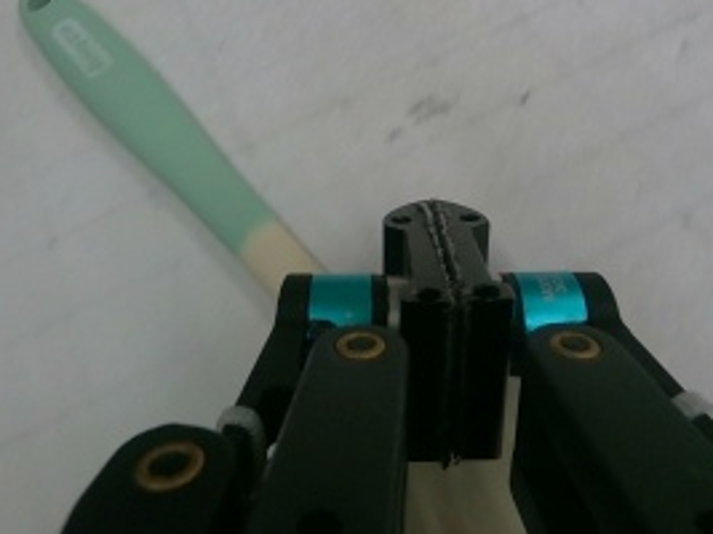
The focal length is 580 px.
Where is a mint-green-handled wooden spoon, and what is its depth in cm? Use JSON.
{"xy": [110, 76], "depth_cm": 14.4}
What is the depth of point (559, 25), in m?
0.132
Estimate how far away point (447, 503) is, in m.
0.085
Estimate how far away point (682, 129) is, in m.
0.116
